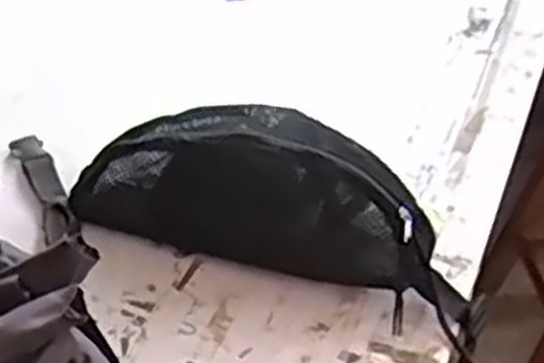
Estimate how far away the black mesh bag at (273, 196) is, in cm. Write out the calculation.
Opposite edges: (85, 168), (435, 244)
Real span ≈ 28.4 cm
Span in pixels = sqrt((435 - 85)^2 + (244 - 168)^2) = 358 px
Focal length ≈ 900 px
Depth = focal length * real span / span in pixels = 900 * 28.4 / 358 = 71.4 cm
